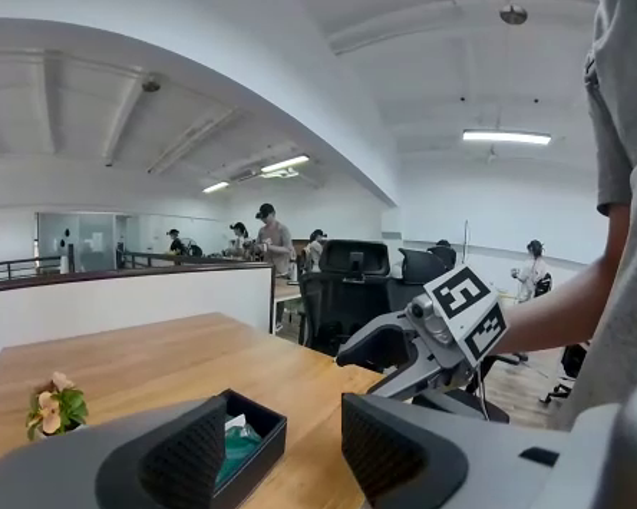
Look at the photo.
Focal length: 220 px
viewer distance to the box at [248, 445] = 0.22 meters.
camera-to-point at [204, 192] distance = 5.70 meters.
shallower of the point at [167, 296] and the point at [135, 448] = The point at [135, 448].
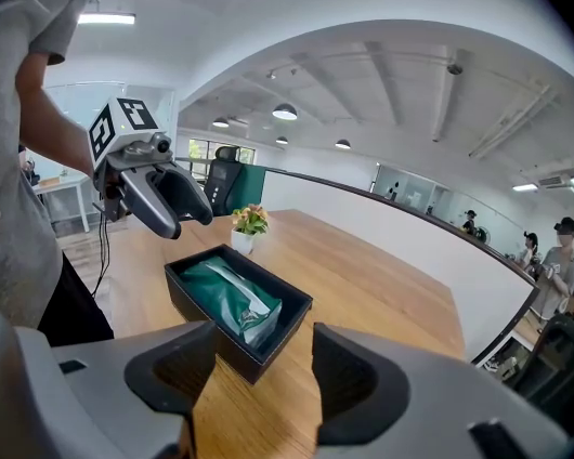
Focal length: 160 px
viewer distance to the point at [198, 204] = 0.21 meters.
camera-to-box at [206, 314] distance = 0.17 meters.
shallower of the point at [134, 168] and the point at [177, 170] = The point at [134, 168].
